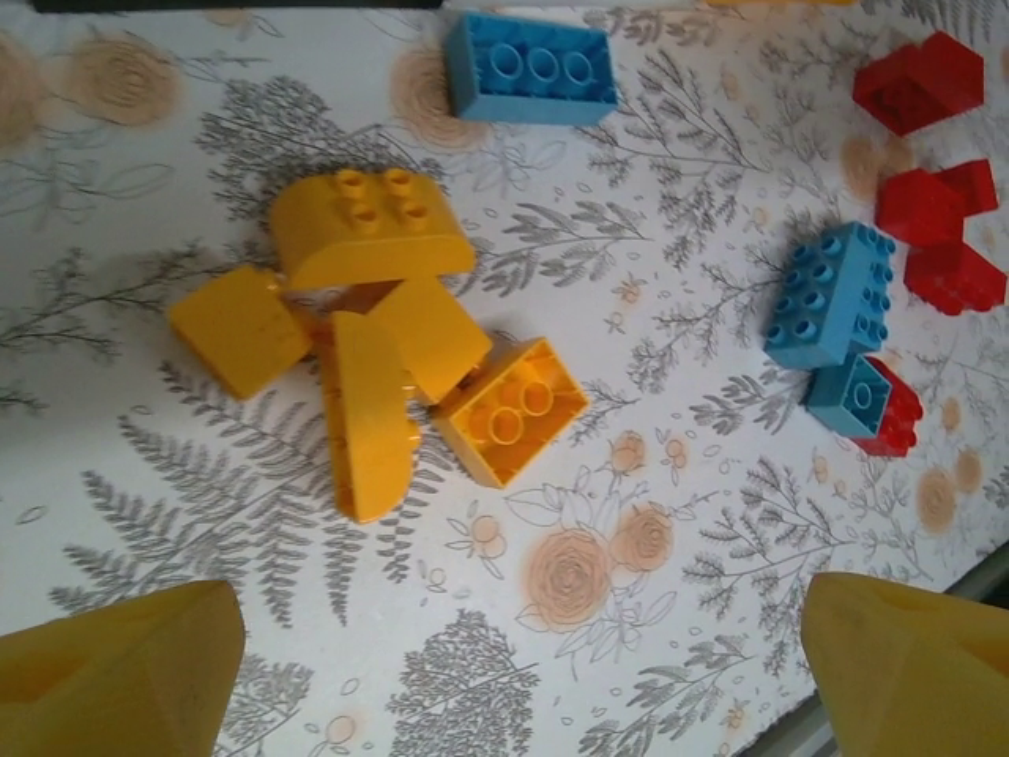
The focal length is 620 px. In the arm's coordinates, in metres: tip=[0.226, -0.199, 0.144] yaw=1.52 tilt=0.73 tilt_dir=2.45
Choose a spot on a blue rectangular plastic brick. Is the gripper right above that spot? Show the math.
Blue rectangular plastic brick: pixel (516, 70)
Going straight down, the gripper lands at: (346, 526)
Gap right in the image ~ 0.057 m
Gap up in the image ~ 0.164 m
Image right, in the arm's axes = (cos(yaw), sin(yaw)) = (cos(1.52), sin(1.52)) = (0.051, 0.999)
Image up, in the arm's axes = (-sin(yaw), cos(yaw)) = (-0.999, 0.051)
Move = gap right * image right + gap up * image up = 0.057 * (0.051, 0.999) + 0.164 * (-0.999, 0.051) = (-0.161, 0.065) m
Goal = tip + move = (0.226, -0.199) + (-0.161, 0.065) = (0.065, -0.134) m
Distance to move = sqrt((-0.161)**2 + 0.065**2) = 0.174 m
Lined up (within 0.02 m)? 0.174 >= 0.02, so no
